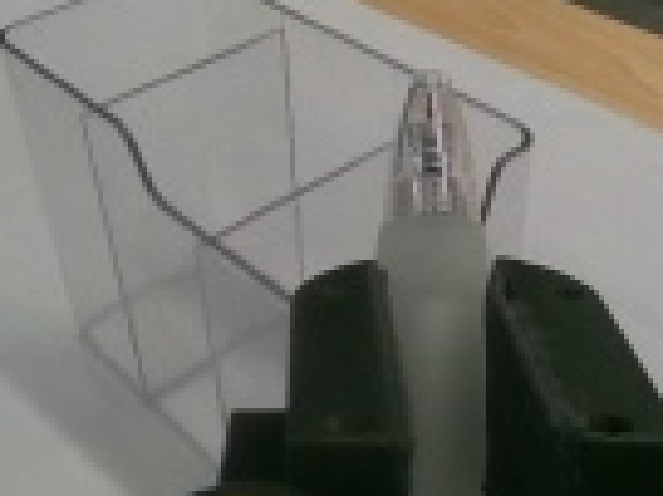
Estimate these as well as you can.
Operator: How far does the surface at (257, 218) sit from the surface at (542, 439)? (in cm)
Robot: About 16.5 cm apart.
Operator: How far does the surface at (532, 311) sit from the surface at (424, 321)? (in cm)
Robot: About 0.9 cm apart.
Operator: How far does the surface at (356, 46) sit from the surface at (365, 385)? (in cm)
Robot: About 18.0 cm apart.
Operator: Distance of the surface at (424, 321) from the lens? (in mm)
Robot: It's roughly 94 mm from the lens.
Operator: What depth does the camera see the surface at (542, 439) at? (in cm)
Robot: Approximately 7.8 cm.
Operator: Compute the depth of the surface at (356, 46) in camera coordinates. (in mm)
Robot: I'd estimate 253 mm.
